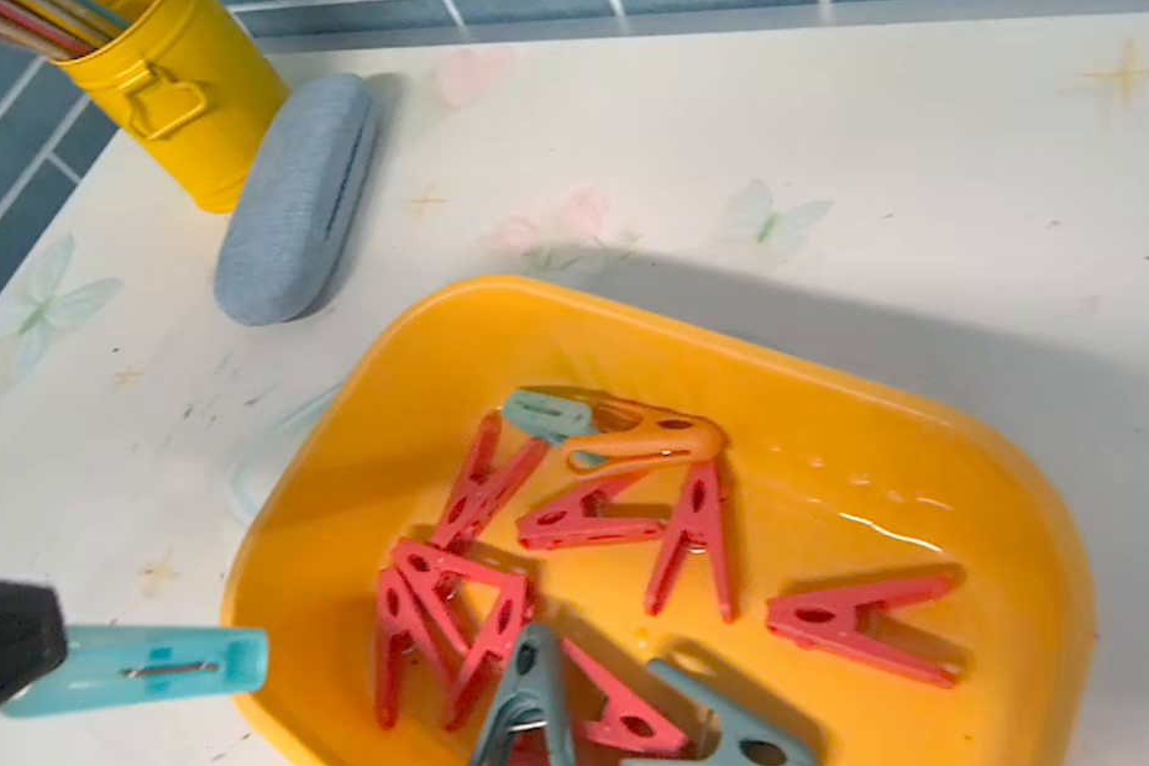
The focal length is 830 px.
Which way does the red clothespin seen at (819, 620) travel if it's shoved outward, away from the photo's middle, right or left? right
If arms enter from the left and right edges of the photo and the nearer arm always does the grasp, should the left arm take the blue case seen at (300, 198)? yes
